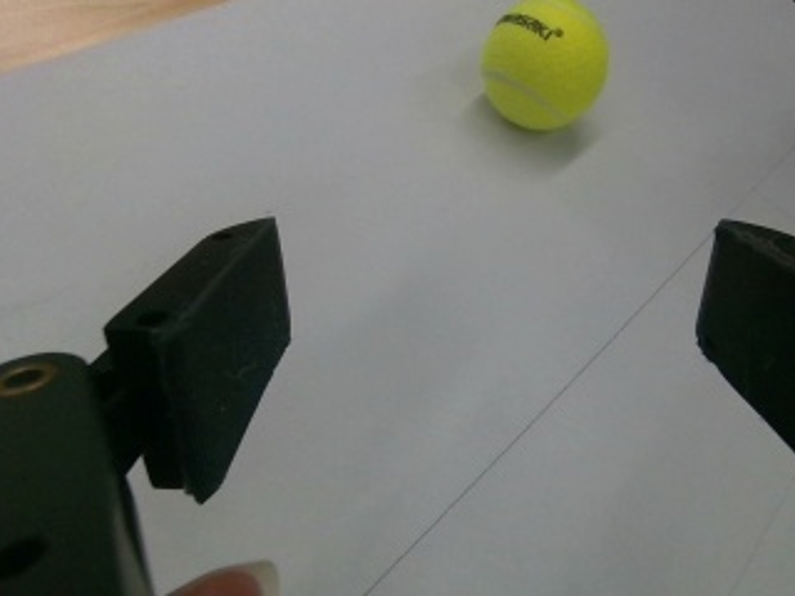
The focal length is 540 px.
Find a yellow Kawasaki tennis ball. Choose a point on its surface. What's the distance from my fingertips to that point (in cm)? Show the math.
Where the fingertips would meet: at (483, 274), depth ≈ 10.8 cm
Yellow Kawasaki tennis ball: at (545, 55), depth ≈ 26.0 cm
Ahead = object depth − fingertip depth = 26.0 − 10.8 = 15.2 cm
Right of the fingertips ≈ 3.7 cm
Down from the fingertips ≈ -11.3 cm
Straight-line distance = √(ahead² + right² + down²) = √(15.2² + 3.7² + (-11.3)²) = 19.3 cm
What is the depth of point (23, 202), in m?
0.229
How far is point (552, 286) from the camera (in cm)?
25.4
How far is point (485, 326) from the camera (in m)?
0.235
